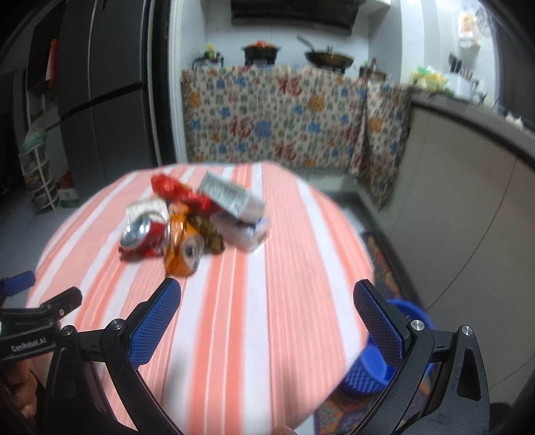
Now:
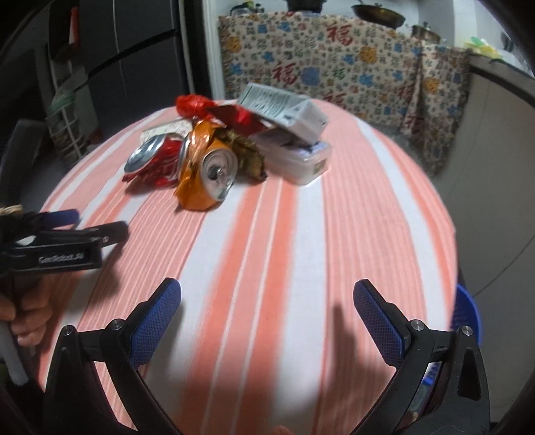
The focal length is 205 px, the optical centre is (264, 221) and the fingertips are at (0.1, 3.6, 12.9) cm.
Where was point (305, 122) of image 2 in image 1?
[248, 211]
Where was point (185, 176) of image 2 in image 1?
[171, 254]
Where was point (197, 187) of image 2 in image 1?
[179, 262]
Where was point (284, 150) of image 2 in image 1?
[236, 228]
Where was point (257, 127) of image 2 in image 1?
[215, 209]
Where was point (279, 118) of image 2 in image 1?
[231, 208]
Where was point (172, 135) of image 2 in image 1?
[153, 214]
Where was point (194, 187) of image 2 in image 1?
[177, 262]
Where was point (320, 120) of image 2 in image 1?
[260, 206]
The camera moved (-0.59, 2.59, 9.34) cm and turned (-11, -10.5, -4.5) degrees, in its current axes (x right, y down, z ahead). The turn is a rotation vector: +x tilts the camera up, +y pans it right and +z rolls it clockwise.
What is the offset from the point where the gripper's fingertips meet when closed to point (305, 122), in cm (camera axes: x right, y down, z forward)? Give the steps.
Match in image 1: (248, 211)
Lens distortion: too large to triangulate
Depth ≈ 16.9 cm
Right of the camera ≈ 3.7 cm
Down from the camera ≈ -9.0 cm
Offset = (right, down, depth) - fingertips = (3.7, -9.0, 16.9) - (0.1, 3.6, 12.9) = (3.6, -12.6, 4.0) cm
Between the fingers? no
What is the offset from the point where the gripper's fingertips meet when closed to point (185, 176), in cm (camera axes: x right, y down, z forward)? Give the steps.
Match in image 1: (171, 254)
Lens distortion: too large to triangulate
Depth ≈ 16.3 cm
Right of the camera ≈ -6.8 cm
Down from the camera ≈ -3.9 cm
Offset = (right, down, depth) - fingertips = (-6.8, -3.9, 16.3) - (0.1, 3.6, 12.9) = (-6.9, -7.5, 3.4) cm
Between the fingers? no
